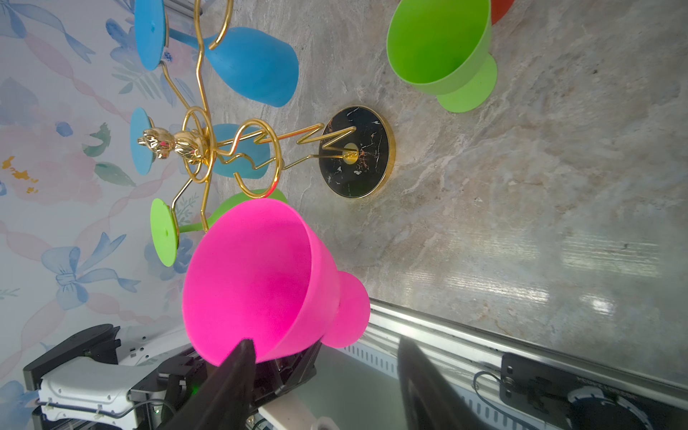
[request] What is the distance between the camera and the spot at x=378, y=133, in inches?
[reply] 15.9 inches
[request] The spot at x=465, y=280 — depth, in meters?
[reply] 0.369 meters
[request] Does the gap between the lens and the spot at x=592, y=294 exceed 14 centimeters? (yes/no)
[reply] yes
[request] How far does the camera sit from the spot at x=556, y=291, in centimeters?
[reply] 30.6 centimeters
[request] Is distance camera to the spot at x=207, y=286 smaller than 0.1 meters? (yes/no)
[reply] no
